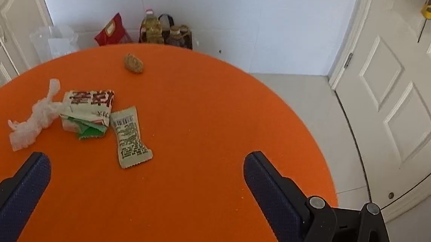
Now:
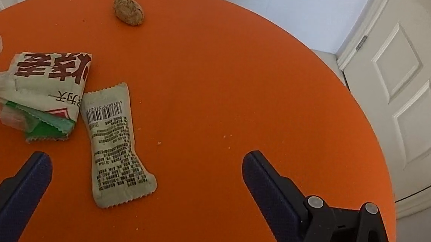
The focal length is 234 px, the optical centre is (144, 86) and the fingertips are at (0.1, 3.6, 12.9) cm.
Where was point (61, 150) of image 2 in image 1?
[99, 142]
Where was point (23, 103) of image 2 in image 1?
[78, 117]
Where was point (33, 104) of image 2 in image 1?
[83, 118]
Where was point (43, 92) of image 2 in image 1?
[88, 112]
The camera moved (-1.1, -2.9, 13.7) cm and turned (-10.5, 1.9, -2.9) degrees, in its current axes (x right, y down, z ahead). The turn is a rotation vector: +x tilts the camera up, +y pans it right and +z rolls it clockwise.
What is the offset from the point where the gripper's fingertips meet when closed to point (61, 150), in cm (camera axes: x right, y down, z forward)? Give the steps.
Same point in image 1: (99, 142)
Lens distortion: small
Corrected for the turn = (99, 142) rotated by (10.5, -1.9, 2.9) degrees = (90, 96)
Parallax in y = 96 - 150 = -54 px
Pixels from centre = 96 - 86 = 10 px
Depth = (focal length * move down - pixels from centre * move ahead) / parallax = (234 * (-2.9) - 10 * 13.7) / (-54) = (-678.6 - 137) / (-54) = -815.6 / (-54) = 15.1 cm
Right of the camera ~ -5.8 cm
Down from the camera ~ 4.5 cm
From the fingertips = (right, down, depth) - fingertips = (-5.8, 4.5, 15.1) - (0.1, 3.6, 12.9) = (-5.9, 0.9, 2.2) cm
If I closed now, would that point be between the fingertips? no
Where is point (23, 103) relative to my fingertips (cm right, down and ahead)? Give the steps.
Same point in image 1: (78, 117)
Lens distortion: too large to triangulate
Depth by eye ~ 14.6 cm
Right of the camera ~ -8.4 cm
Down from the camera ~ 1.2 cm
From the fingertips = (right, down, depth) - fingertips = (-8.4, 1.2, 14.6) - (0.1, 3.6, 12.9) = (-8.5, -2.4, 1.7) cm
If I closed now, would that point be between the fingertips? no
